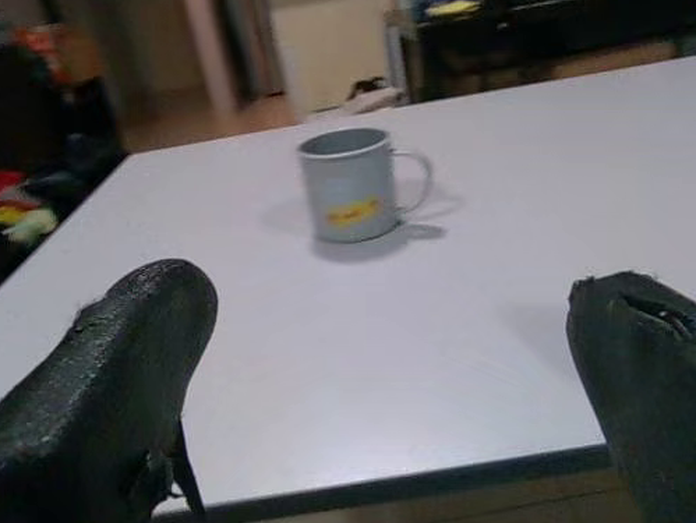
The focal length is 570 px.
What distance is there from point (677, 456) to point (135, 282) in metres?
0.077

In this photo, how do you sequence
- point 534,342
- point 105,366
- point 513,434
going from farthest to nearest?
point 534,342
point 513,434
point 105,366

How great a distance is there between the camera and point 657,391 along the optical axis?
7.5cm

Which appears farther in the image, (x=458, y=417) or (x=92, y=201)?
(x=92, y=201)

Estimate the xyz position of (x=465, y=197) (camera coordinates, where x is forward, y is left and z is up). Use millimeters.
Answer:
(500, -103, 56)

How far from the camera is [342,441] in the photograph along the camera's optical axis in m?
0.276

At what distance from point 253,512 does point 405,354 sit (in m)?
0.117

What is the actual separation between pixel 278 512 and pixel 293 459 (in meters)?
0.025

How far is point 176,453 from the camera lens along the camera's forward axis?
0.093 m

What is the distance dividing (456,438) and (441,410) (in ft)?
0.064

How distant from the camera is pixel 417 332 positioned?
34.0cm

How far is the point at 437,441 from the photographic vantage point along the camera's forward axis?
264 millimetres

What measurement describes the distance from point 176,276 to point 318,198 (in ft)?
1.138

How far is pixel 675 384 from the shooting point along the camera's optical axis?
72 millimetres

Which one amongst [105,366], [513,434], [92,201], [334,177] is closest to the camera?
[105,366]

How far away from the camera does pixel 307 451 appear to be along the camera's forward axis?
0.274 metres

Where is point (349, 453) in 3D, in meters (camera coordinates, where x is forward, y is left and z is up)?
(0.269, -0.001, -0.090)

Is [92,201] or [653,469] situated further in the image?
[92,201]

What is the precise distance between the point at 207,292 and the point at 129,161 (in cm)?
80.7

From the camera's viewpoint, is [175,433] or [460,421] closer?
[175,433]

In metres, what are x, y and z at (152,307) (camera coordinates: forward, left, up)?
(0.079, 0.027, -0.006)

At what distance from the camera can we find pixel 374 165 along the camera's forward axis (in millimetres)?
426

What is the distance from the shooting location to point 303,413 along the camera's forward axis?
0.978 ft
